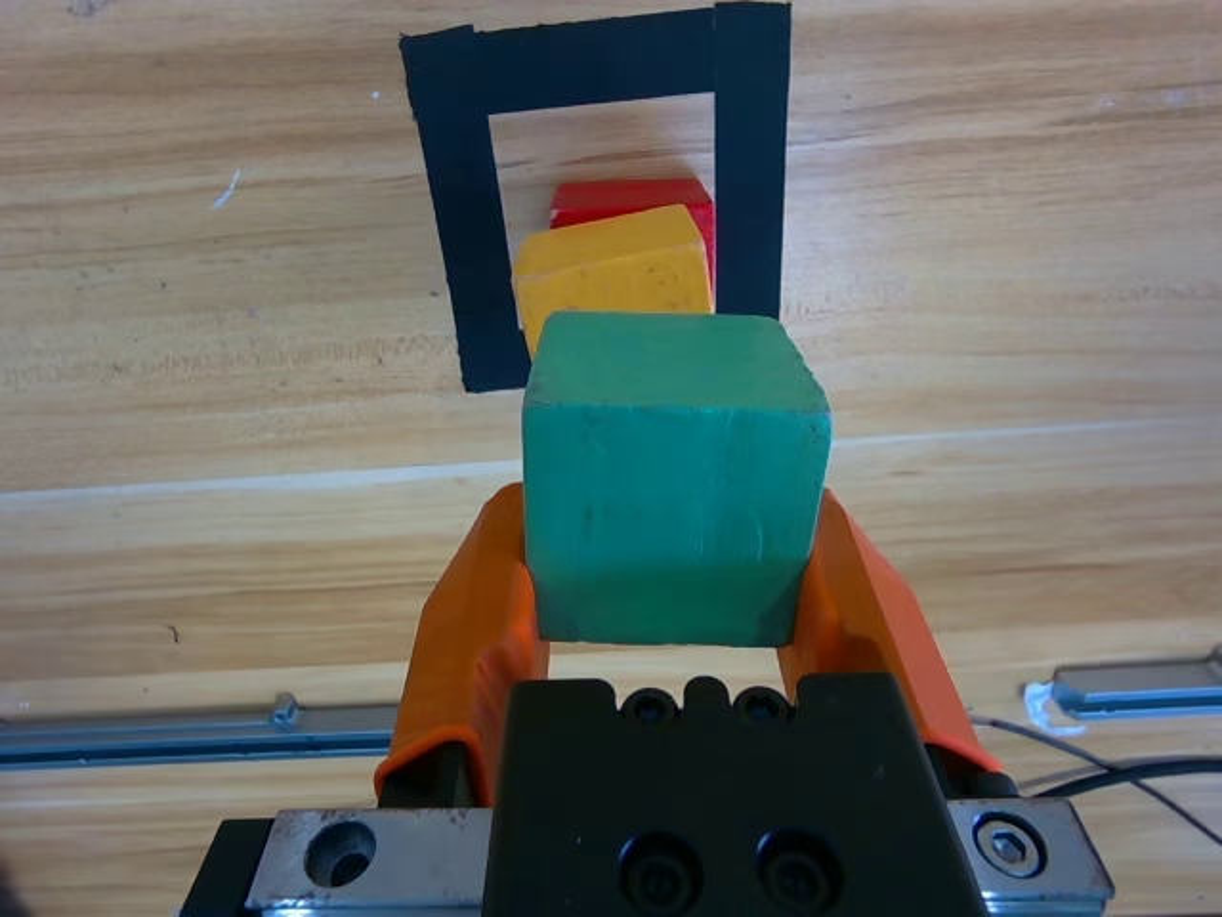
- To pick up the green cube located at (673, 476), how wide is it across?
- approx. 4.0 centimetres
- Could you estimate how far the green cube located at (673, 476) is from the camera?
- approx. 10.0 centimetres
